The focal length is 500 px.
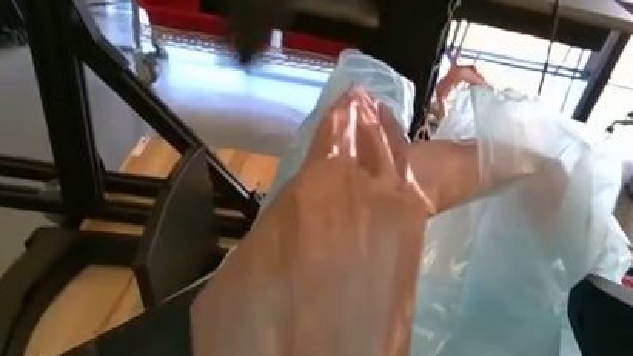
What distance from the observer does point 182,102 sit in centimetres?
227.0

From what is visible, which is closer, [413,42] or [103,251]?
[413,42]

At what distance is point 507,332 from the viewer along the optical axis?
102 mm

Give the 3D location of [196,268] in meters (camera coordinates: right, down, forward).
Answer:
(-0.106, 0.082, 0.452)

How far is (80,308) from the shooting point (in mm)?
508

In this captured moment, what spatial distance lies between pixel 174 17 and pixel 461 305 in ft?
8.027

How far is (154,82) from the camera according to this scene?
2.371 metres

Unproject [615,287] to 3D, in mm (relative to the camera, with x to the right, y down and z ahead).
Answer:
(58, 21, 90)

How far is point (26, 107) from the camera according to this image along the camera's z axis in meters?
2.090

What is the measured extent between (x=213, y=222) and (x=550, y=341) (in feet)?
1.428

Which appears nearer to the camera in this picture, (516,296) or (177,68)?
(516,296)

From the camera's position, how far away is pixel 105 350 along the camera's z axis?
0.230 feet

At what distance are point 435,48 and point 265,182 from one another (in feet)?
1.098

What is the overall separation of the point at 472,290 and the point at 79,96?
51.3 cm

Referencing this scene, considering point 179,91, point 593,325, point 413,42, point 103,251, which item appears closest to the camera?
point 593,325

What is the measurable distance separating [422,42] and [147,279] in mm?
309

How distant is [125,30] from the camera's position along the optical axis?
2.720m

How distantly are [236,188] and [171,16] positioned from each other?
6.448 ft

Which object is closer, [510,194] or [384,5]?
[510,194]

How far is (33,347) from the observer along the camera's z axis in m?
0.467

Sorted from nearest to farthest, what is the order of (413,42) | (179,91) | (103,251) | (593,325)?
1. (593,325)
2. (413,42)
3. (103,251)
4. (179,91)

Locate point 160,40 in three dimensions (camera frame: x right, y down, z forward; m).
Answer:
(-0.723, -0.640, 2.463)

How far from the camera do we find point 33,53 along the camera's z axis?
19.57 inches
